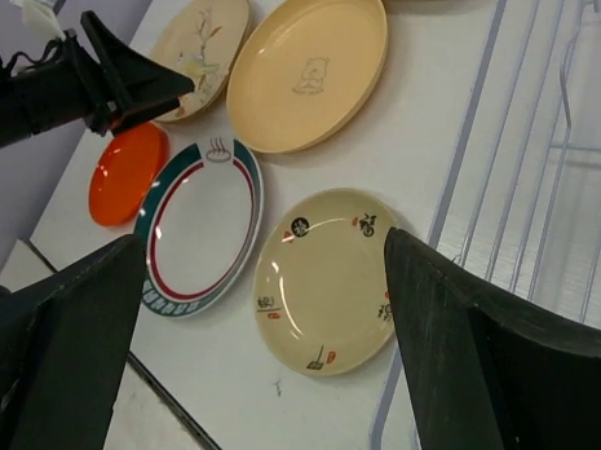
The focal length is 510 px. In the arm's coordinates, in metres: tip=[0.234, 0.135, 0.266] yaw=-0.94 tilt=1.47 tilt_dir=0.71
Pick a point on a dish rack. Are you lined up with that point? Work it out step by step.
Dish rack: pixel (566, 204)
Going straight down, the gripper lands at: (520, 370)
Offset right in the picture ≈ 0.054 m
Offset up in the picture ≈ 0.096 m
Picture right, in the arm's axes = (cos(yaw), sin(yaw)) = (cos(-0.94), sin(-0.94)) = (0.590, -0.808)
Picture up, in the arm's axes = (-sin(yaw), cos(yaw)) = (0.808, 0.590)
Move = offset right × picture right + offset up × picture up = 0.054 × (0.590, -0.808) + 0.096 × (0.808, 0.590) = (0.109, 0.013) m
New position = tip + move = (0.234, 0.135) + (0.109, 0.013) = (0.343, 0.148) m
Distance to move = √(0.109² + 0.013²) = 0.110 m
Lined up (within 0.02 m)? 0.110 ≥ 0.02, so no
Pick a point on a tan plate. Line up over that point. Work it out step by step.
Tan plate: pixel (322, 299)
Going straight down, the gripper lands at: (520, 370)
Offset right in the picture ≈ -0.140 m
Offset up in the picture ≈ 0.074 m
Picture right, in the arm's axes = (cos(yaw), sin(yaw)) = (cos(-0.94), sin(-0.94)) = (0.590, -0.808)
Picture up, in the arm's axes = (-sin(yaw), cos(yaw)) = (0.808, 0.590)
Move = offset right × picture right + offset up × picture up = -0.140 × (0.590, -0.808) + 0.074 × (0.808, 0.590) = (-0.023, 0.157) m
New position = tip + move = (0.234, 0.135) + (-0.023, 0.157) = (0.211, 0.292) m
Distance to move = √((-0.023)² + 0.157²) = 0.159 m
Lined up before moving (within 0.02 m)? 0.159 ≥ 0.02, so no
